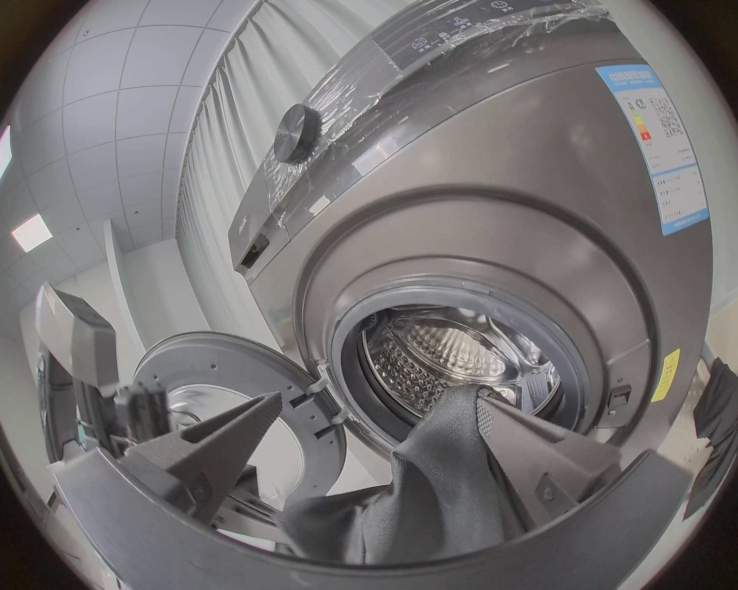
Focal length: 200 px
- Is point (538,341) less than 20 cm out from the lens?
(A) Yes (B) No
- A
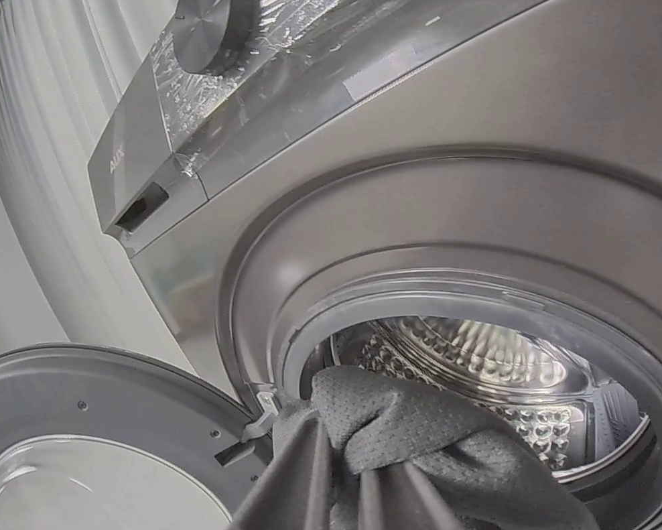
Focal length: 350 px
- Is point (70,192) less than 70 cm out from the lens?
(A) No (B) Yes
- A
